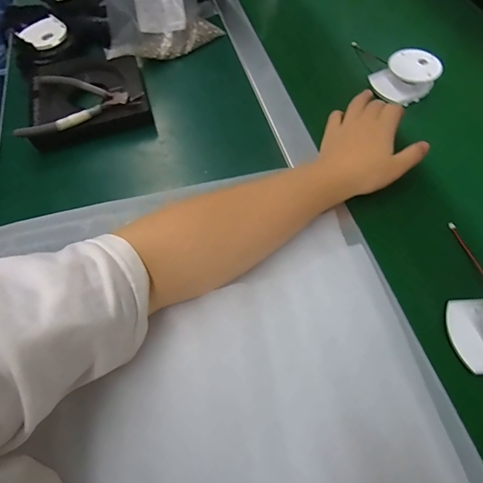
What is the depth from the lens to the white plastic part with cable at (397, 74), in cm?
46.8
